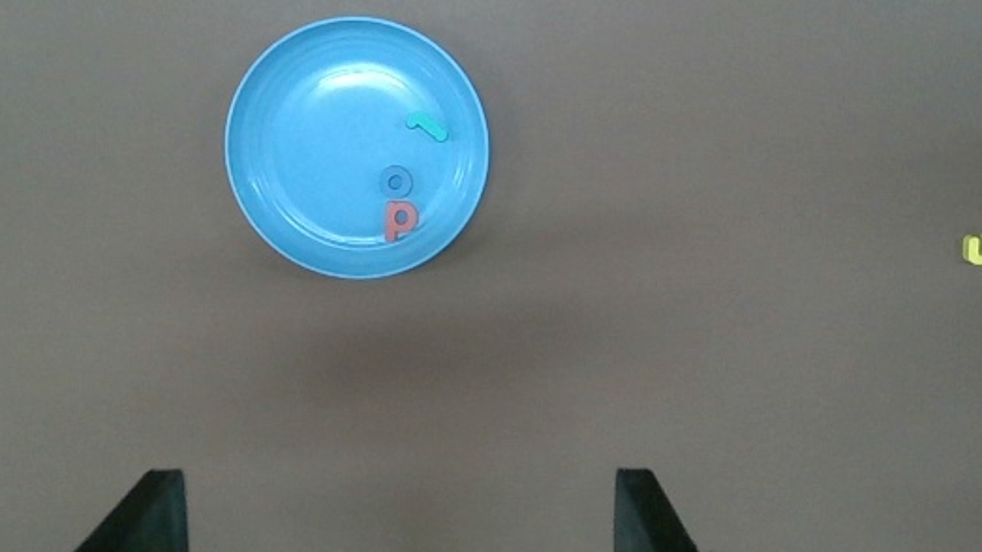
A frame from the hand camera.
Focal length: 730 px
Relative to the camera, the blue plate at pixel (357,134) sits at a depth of 22.2 inches.
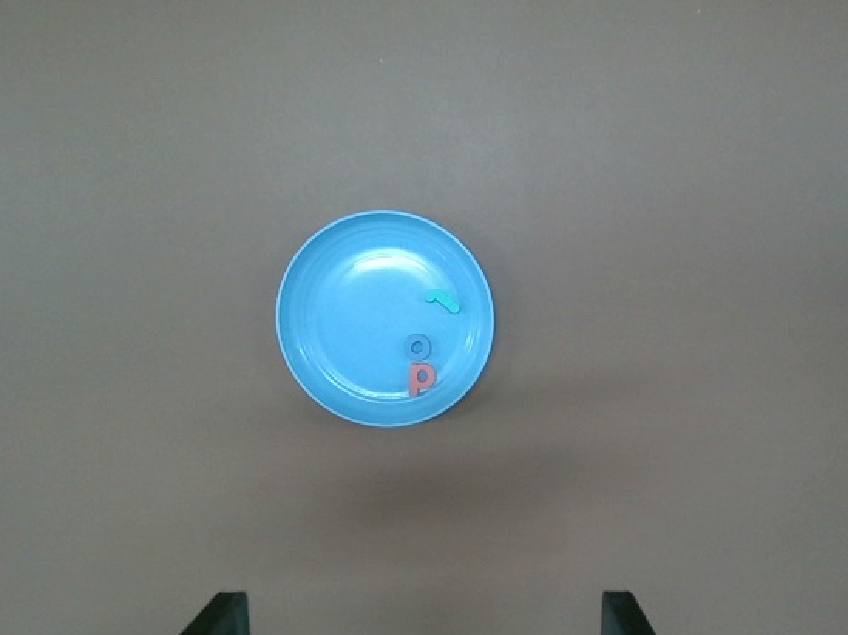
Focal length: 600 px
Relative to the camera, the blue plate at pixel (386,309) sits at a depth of 22.1 inches.
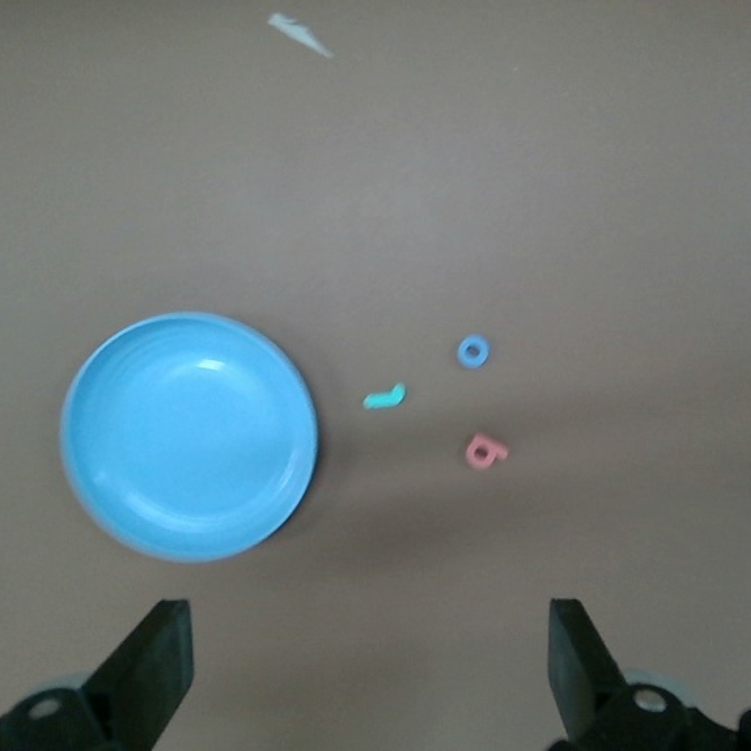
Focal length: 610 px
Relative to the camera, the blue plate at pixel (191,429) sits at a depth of 19.5 inches.
